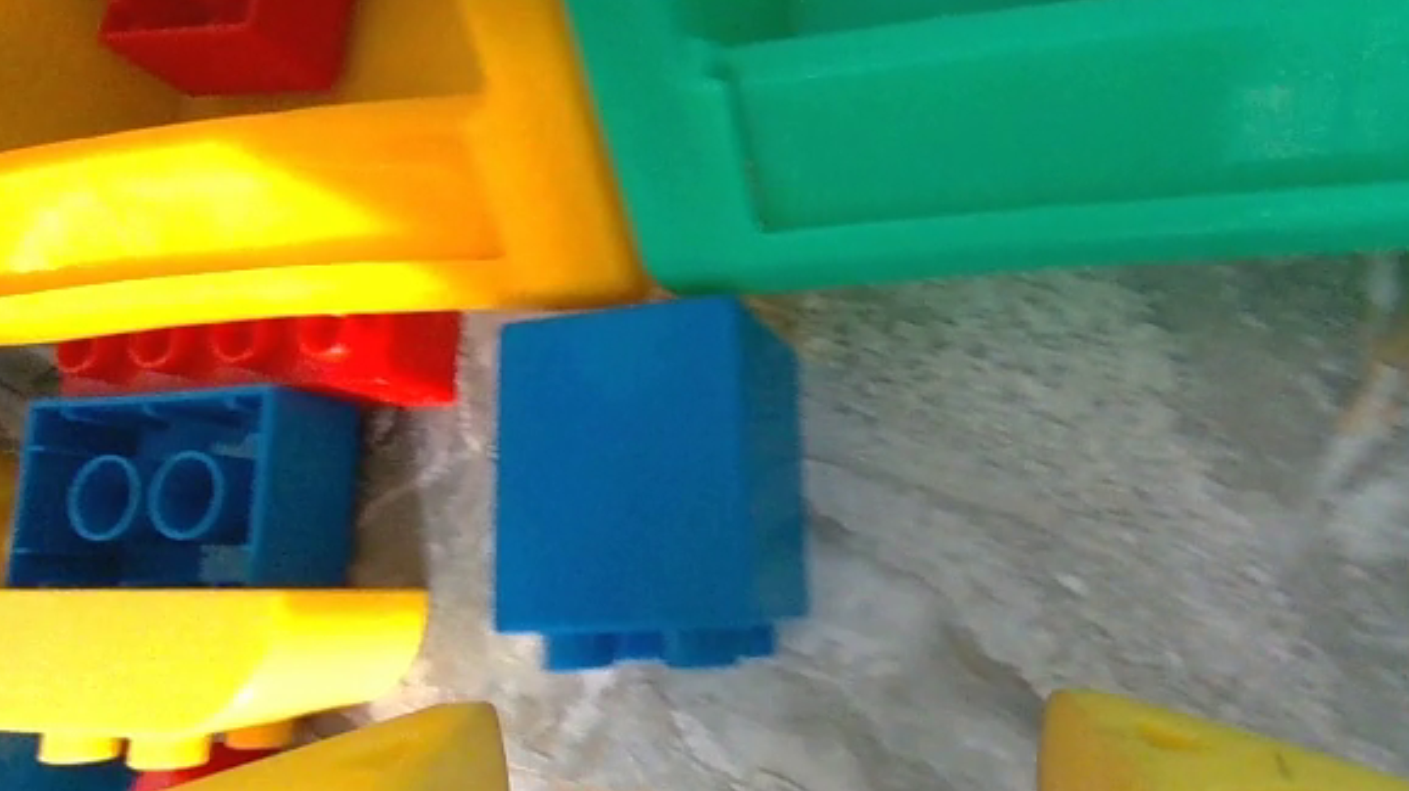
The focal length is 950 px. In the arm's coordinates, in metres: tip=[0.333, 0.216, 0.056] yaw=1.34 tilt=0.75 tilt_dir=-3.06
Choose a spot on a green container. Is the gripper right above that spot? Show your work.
Green container: pixel (869, 66)
Where the gripper would land: (853, 714)
Offset right in the image ~ 0.015 m
Offset up in the image ~ 0.065 m
Image right, in the arm's axes = (cos(yaw), sin(yaw)) = (cos(1.34), sin(1.34)) = (0.229, 0.973)
Image up, in the arm's axes = (-sin(yaw), cos(yaw)) = (-0.973, 0.229)
Move = offset right * image right + offset up * image up = 0.015 * (0.229, 0.973) + 0.065 * (-0.973, 0.229) = (-0.060, 0.029) m
New position = tip + move = (0.333, 0.216) + (-0.060, 0.029) = (0.273, 0.245) m
Length of the move = sqrt((-0.060)**2 + 0.029**2) = 0.067 m
Lined up (within 0.02 m)? 0.067 >= 0.02, so no
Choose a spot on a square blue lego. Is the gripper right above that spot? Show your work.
Square blue lego: pixel (648, 517)
Where the gripper would land: (853, 714)
Offset right in the image ~ -0.016 m
Offset up in the image ~ 0.024 m
Image right, in the arm's axes = (cos(yaw), sin(yaw)) = (cos(1.34), sin(1.34)) = (0.229, 0.973)
Image up, in the arm's axes = (-sin(yaw), cos(yaw)) = (-0.973, 0.229)
Move = offset right * image right + offset up * image up = -0.016 * (0.229, 0.973) + 0.024 * (-0.973, 0.229) = (-0.027, -0.010) m
New position = tip + move = (0.333, 0.216) + (-0.027, -0.010) = (0.306, 0.206) m
Length of the move = sqrt((-0.027)**2 + (-0.010)**2) = 0.029 m
Lined up (within 0.02 m)? 0.029 >= 0.02, so no
